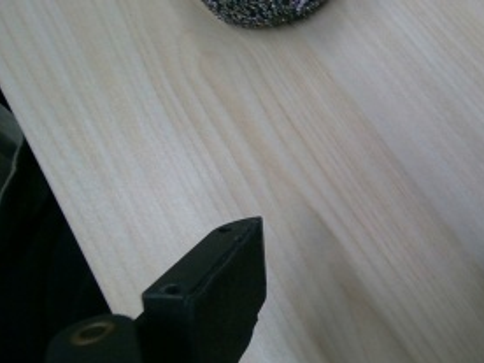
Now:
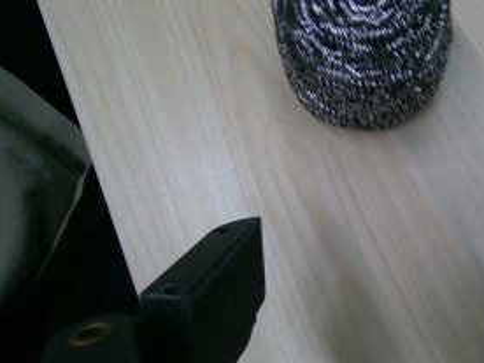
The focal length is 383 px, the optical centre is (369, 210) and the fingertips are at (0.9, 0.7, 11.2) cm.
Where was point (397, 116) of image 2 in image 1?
[301, 7]
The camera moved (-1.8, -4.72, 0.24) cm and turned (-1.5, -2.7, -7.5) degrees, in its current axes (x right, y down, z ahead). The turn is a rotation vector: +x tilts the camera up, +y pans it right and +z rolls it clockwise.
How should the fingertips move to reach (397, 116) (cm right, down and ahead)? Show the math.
In image 1: (301, 7)
Lens distortion: small
Corrected for the turn = (301, 7) rotated by (1.5, 2.7, 7.5) degrees = (346, -11)
Disparity in y = -11 - 116 = -127 px
Pixels from centre = -11 - 210 = -221 px
Depth = (focal length * move down - pixels from centre * move ahead) / disparity = (383 * (-4.72) - (-221) * 0.24) / (-127) = (-1807.76 - (-53.04)) / (-127) = -1754.72 / (-127) = 13.8 cm
Right of the camera = (x - centre x) * depth / focal length = (397 - 369) * 13.8 / 383 = 1.0 cm
Down from the camera = (y - centre y) * depth / focal length = (116 - 210) * 13.8 / 383 = -3.4 cm
Offset = (right, down, depth) - fingertips = (1.0, -3.4, 13.8) - (0.9, 0.7, 11.2) = (0.1, -4.1, 2.6) cm
Would closing now pinch that exact spot? no
